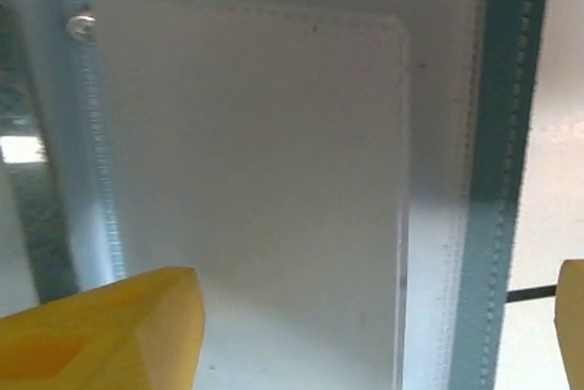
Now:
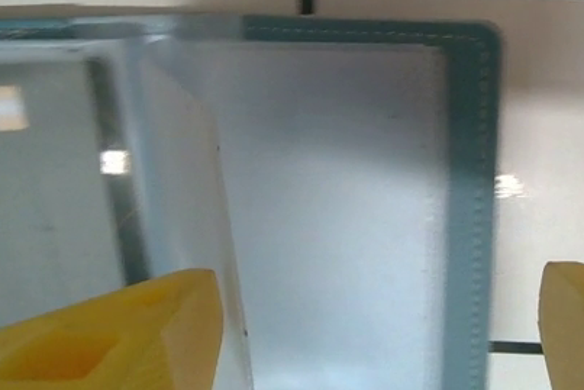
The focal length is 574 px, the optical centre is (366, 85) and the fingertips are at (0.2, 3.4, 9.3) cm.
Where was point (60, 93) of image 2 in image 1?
out of view
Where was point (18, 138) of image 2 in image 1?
out of view
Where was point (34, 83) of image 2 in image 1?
out of view
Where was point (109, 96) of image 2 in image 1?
[10, 52]
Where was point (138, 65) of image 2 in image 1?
[54, 8]
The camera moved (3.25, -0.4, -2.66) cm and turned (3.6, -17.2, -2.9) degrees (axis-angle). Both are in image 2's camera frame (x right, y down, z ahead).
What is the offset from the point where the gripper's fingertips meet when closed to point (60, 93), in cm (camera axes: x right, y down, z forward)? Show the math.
In image 1: out of view, so can't triangulate
Estimated depth ≈ 13.3 cm
Right of the camera = (x - centre x) * depth / focal length = (60 - 366) * 13.3 / 574 = -7.1 cm
Down from the camera = (y - centre y) * depth / focal length = (93 - 85) * 13.3 / 574 = 0.2 cm
Offset = (right, down, depth) - fingertips = (-7.1, 0.2, 13.3) - (0.2, 3.4, 9.3) = (-7.3, -3.2, 4.0) cm
Between the fingers? no
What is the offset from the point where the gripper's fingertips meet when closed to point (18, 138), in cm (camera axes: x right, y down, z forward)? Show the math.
In image 1: out of view, so can't triangulate
Estimated depth ≈ 13.7 cm
Right of the camera = (x - centre x) * depth / focal length = (18 - 366) * 13.7 / 574 = -8.3 cm
Down from the camera = (y - centre y) * depth / focal length = (138 - 85) * 13.7 / 574 = 1.3 cm
Offset = (right, down, depth) - fingertips = (-8.3, 1.3, 13.7) - (0.2, 3.4, 9.3) = (-8.5, -2.1, 4.4) cm
Between the fingers? no
